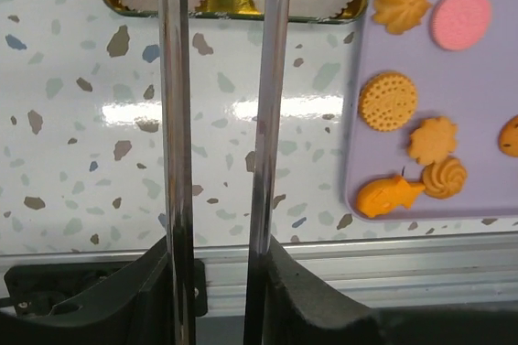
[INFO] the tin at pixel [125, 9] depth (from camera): 232 mm
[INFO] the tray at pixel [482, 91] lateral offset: right: 217 mm
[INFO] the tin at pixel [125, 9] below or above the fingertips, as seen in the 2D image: above
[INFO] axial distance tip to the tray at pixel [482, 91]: 174 mm
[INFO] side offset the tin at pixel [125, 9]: left: 66 mm
